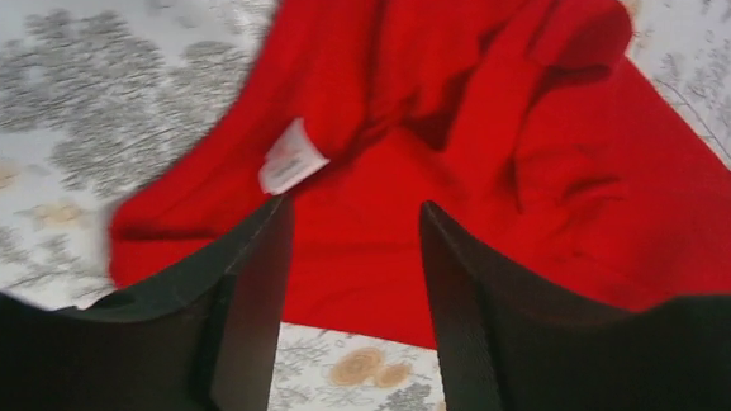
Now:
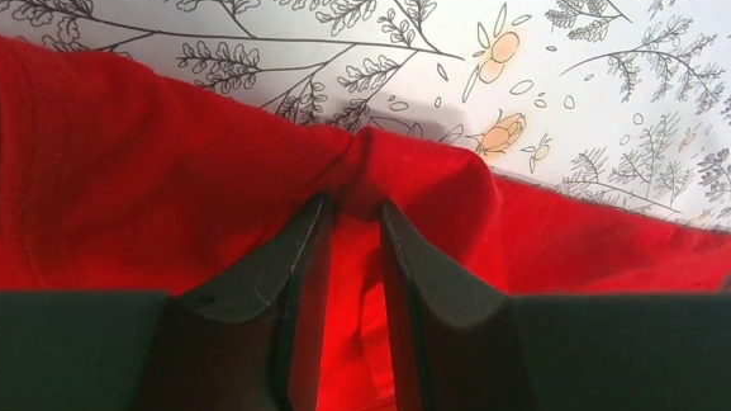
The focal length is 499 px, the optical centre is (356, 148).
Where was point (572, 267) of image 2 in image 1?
[652, 168]
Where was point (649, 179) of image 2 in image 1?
[711, 106]
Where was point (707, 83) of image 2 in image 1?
out of view
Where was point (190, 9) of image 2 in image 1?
out of view
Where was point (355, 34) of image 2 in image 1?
out of view
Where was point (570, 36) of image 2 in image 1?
out of view
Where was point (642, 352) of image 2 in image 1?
on the gripper
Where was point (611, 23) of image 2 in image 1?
out of view
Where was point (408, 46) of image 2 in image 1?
out of view
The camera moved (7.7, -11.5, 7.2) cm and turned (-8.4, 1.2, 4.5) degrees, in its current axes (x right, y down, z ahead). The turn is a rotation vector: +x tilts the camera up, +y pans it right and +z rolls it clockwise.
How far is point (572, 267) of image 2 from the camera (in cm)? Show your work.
Same point in image 1: (652, 168)
Lens distortion: small
With the camera's turn undone = (652, 168) rotated by (8.4, -1.2, -4.5) degrees = (638, 72)
Shift in y = 72 - 267 = -195 px
Pixels from centre = 72 - 148 = -76 px
Depth = (focal length * move down - pixels from centre * move ahead) / shift = (499 * (-11.5) - (-76) * 7.2) / (-195) = (-5738.5 - (-547.2)) / (-195) = -5191.3 / (-195) = 26.6 cm
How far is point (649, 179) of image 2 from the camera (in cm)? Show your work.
Same point in image 1: (711, 106)
Lens distortion: small
With the camera's turn undone = (711, 106) rotated by (8.4, -1.2, -4.5) degrees = (698, 4)
Shift in y = 4 - 179 = -175 px
Pixels from centre = 4 - 148 = -144 px
Depth = (focal length * move down - pixels from centre * move ahead) / shift = (499 * (-11.5) - (-144) * 7.2) / (-175) = (-5738.5 - (-1036.8)) / (-175) = -4701.7 / (-175) = 26.9 cm
